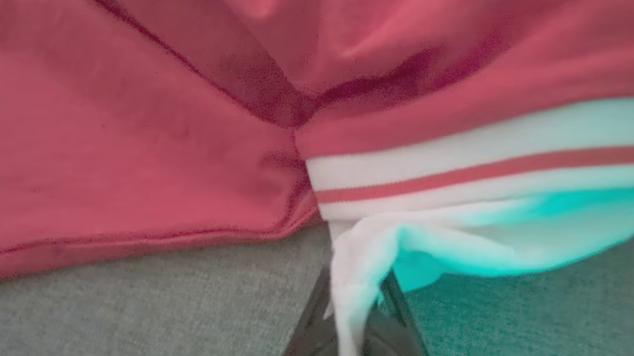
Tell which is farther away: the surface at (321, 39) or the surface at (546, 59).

surface at (321, 39)

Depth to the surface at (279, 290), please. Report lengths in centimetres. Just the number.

11.9

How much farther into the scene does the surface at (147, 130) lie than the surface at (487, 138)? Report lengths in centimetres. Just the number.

5.3

